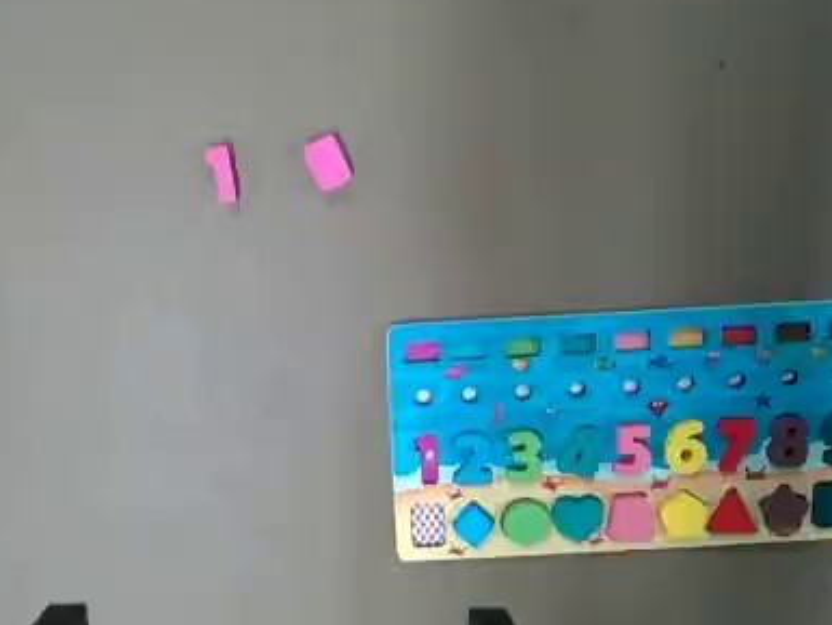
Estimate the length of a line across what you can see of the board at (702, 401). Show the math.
Actual span ≈ 18.0 cm
Opposite edges: (698, 307), (710, 547)
Span in pixels = √((710 - 698)² + (547 - 307)²) = 240 px
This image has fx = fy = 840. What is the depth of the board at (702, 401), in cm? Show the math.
Distance = focal length · actual span / span in pixels = 840 · 18.0 / 240 = 63.0 cm
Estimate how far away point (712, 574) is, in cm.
62.5
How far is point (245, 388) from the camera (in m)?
0.603
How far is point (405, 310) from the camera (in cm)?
58.9
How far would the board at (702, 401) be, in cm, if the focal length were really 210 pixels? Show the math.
Distance = focal length · actual span / span in pixels = 210 · 18.0 / 240 = 15.8 cm
